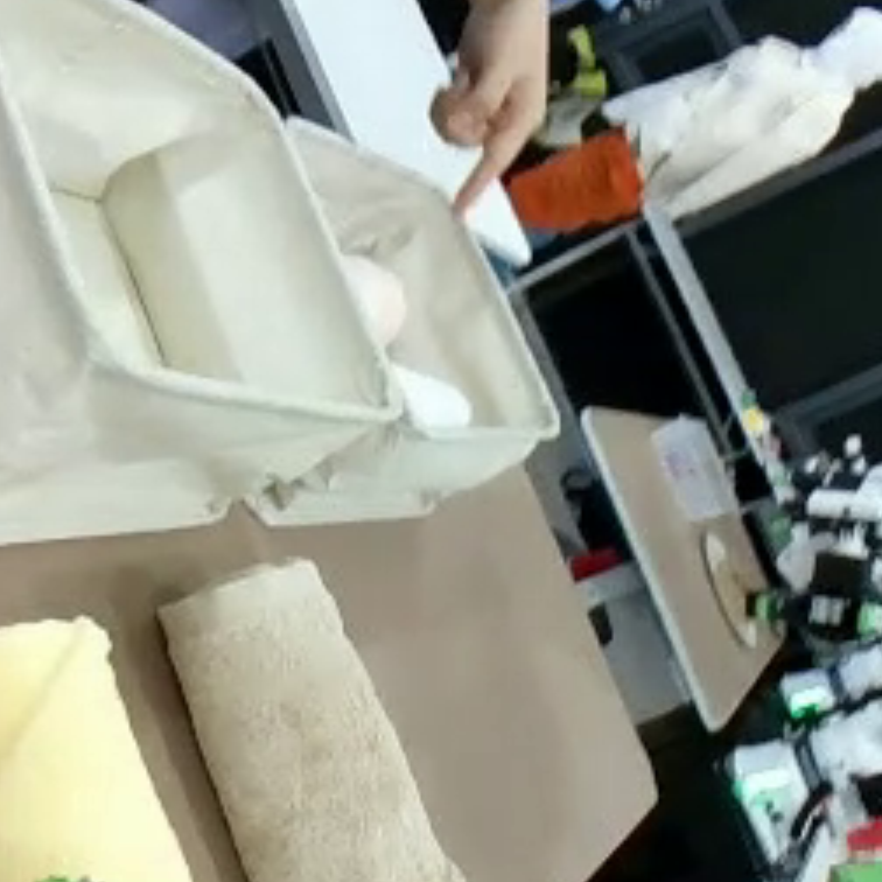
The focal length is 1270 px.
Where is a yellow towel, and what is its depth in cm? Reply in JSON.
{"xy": [40, 764], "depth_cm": 41.5}
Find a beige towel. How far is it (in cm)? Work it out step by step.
Location: (341, 852)
Opposite edges: (231, 822), (396, 746)
Apparent size = √((396 - 231)² + (822 - 746)²) = 182 px
True size ≈ 8.5 cm
Depth = focal length × true size / apparent size = 1270 × 8.5 / 182 = 59.3 cm
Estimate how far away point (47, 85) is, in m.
0.58
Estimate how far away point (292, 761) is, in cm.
56.3
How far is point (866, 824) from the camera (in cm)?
261.2
